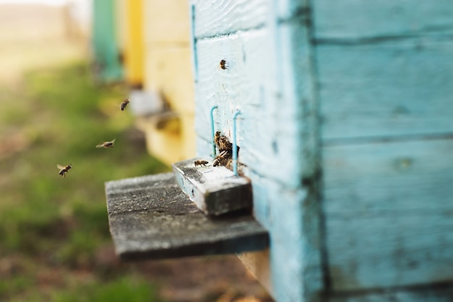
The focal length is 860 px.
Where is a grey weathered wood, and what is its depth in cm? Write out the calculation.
Location: (172, 222)
Endpoints: (107, 206), (266, 244)
Size in pixels = √((266 - 107)² + (244 - 206)²) = 163 px
Physical size ≈ 18.0 cm
Depth = focal length × physical size / size in pixels = 860 × 18.0 / 163 = 95.0 cm
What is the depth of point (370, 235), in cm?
88.6
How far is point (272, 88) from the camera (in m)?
0.887
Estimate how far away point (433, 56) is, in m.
0.876
